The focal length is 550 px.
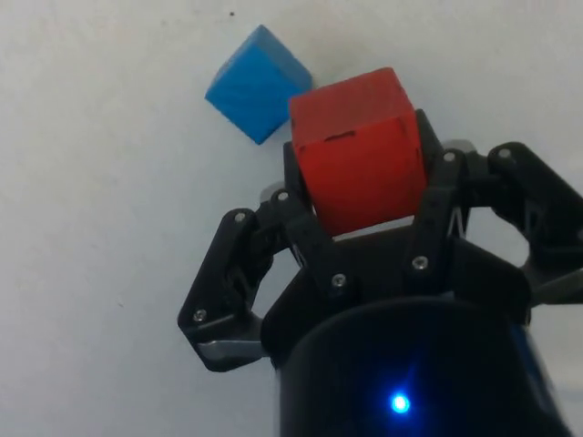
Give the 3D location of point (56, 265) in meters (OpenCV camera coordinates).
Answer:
(-0.213, 0.033, 0.502)

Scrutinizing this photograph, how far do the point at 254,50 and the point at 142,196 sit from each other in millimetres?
176

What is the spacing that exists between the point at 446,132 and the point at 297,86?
0.426 ft

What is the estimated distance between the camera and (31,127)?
0.429 metres

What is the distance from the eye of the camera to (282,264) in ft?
1.613

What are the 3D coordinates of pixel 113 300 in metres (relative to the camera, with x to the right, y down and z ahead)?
(-0.169, 0.068, 0.523)

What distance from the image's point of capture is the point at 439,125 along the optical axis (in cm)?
41.2

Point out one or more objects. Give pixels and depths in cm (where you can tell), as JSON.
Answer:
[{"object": "blue cube", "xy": [257, 85], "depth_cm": 35.0}, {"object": "red cube", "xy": [359, 157]}]

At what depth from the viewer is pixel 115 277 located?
50.7 centimetres

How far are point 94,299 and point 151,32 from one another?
0.852ft

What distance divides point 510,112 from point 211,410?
1.388 feet

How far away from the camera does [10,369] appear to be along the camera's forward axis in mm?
581

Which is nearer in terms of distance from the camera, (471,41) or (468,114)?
(471,41)

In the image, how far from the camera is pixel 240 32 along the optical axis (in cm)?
38.2

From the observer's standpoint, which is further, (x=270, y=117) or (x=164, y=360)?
(x=164, y=360)

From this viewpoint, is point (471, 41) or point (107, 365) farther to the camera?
point (107, 365)

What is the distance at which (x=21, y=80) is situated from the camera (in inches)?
16.11

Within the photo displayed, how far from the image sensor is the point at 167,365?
0.569m
